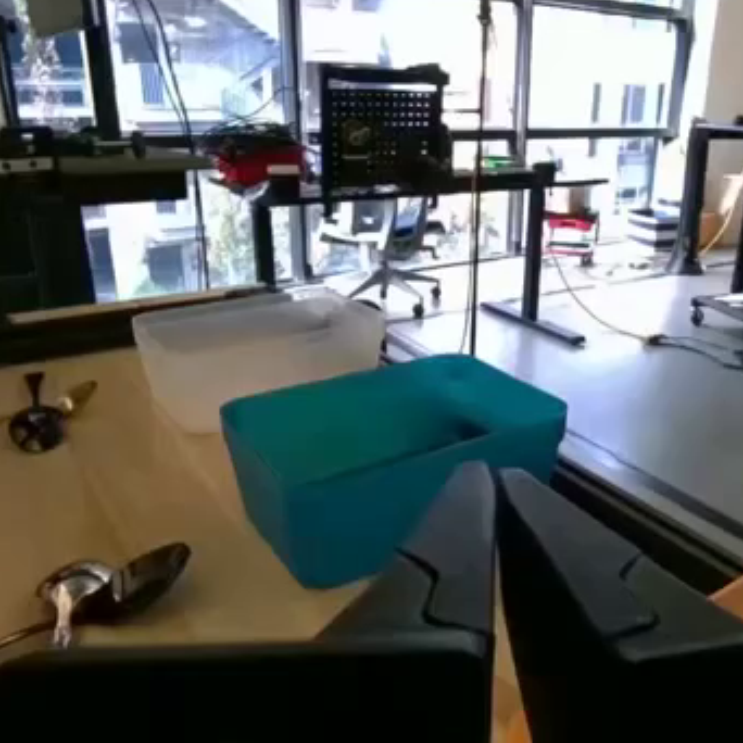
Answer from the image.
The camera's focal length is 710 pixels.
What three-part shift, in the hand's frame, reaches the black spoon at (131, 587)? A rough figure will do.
left: 162 millimeters, down: 164 millimeters and forward: 190 millimeters
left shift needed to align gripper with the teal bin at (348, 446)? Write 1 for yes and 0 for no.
1
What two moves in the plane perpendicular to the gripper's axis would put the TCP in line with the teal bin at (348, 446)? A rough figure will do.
left: 72 millimeters and down: 158 millimeters
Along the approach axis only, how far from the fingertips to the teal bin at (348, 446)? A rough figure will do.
approx. 334 millimeters
